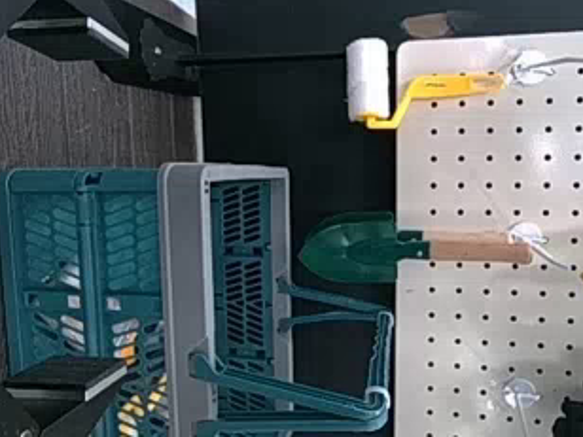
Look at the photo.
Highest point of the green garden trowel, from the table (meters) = 0.378
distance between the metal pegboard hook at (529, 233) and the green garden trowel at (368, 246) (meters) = 0.179
